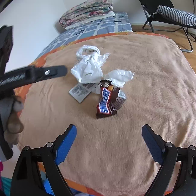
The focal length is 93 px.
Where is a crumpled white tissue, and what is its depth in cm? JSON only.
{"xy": [119, 76], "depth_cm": 17.5}
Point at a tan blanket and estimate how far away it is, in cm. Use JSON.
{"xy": [141, 75], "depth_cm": 21.5}
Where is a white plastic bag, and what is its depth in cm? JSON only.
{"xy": [88, 68], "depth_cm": 22.5}
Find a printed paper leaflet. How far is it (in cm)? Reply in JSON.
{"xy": [80, 90], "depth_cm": 23.1}
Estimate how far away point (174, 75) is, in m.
0.196
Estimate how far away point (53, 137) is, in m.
0.186
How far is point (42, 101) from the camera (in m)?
0.252
